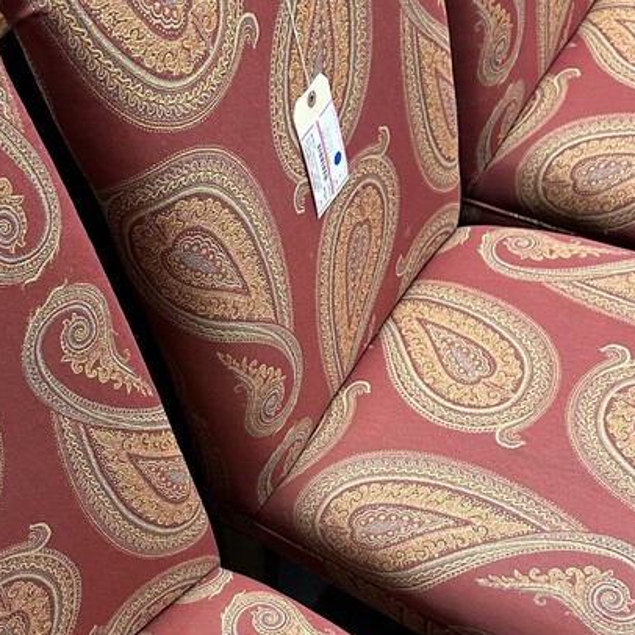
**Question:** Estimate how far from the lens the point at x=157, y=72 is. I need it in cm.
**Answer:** Its depth is about 120.2 cm.

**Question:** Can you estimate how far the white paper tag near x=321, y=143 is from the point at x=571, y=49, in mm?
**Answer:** Looks like 586 mm.

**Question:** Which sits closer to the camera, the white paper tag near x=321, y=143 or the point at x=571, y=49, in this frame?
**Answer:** The white paper tag near x=321, y=143, by the look of it.

